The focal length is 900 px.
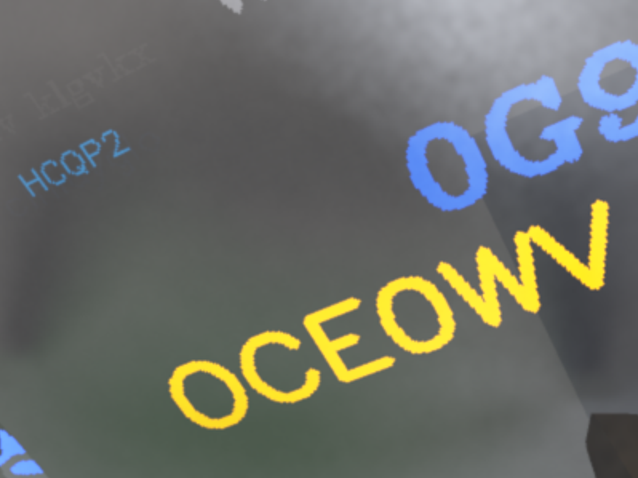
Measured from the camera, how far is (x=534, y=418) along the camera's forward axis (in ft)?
0.433

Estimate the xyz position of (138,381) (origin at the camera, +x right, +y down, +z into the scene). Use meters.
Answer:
(-0.026, 0.020, 0.128)

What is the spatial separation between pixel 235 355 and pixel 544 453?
0.157 feet

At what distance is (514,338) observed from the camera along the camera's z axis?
0.124 m

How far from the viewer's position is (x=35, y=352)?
126 mm

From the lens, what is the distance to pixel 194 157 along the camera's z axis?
0.109 m

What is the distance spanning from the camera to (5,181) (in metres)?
0.111

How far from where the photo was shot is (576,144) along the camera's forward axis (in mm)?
109

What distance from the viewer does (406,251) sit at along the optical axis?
117 millimetres

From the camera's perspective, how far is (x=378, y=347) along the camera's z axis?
0.410 feet

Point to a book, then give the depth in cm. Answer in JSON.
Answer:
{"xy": [255, 187], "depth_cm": 11.2}

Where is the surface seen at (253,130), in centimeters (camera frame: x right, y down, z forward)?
(-0.8, -1.3, 10.8)
